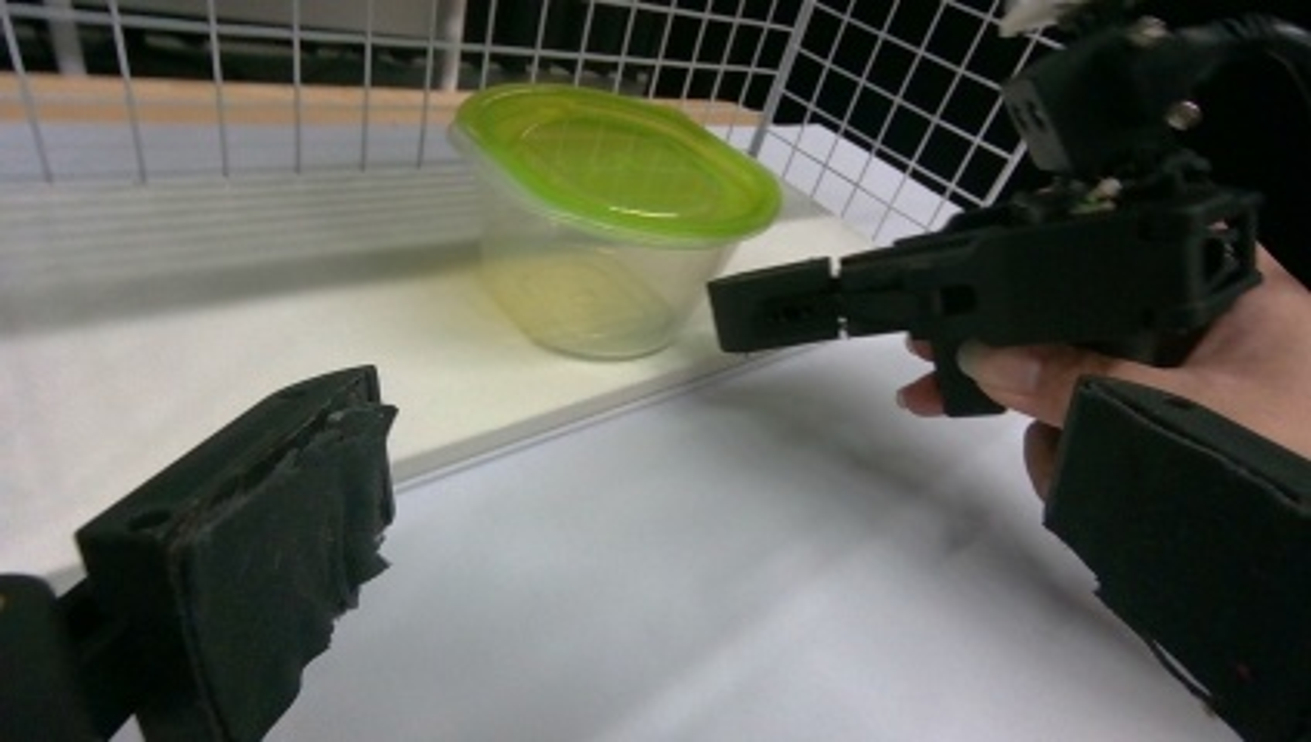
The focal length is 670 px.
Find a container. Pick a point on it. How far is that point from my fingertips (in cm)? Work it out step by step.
Where the fingertips would meet: pixel (712, 416), depth ≈ 11.4 cm
Container: pixel (613, 289), depth ≈ 20.9 cm
Ahead = object depth − fingertip depth = 20.9 − 11.4 = 9.5 cm
Right of the fingertips ≈ -2.3 cm
Down from the fingertips ≈ -3.3 cm
Straight-line distance = √(ahead² + right² + down²) = √(9.5² + (-2.3)² + (-3.3)²) = 10.3 cm
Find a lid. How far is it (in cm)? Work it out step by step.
Location: (613, 162)
Edge pixels: (452, 129), (778, 202)
Apparent size = √((778 − 452)² + (202 − 129)²) = 334 px
Actual size ≈ 10.6 cm
Distance = focal length × actual size ÷ apparent size = 670 × 10.6 ÷ 334 = 21.3 cm
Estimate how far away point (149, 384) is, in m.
0.173
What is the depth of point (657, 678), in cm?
16.9
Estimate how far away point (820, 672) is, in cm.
18.3
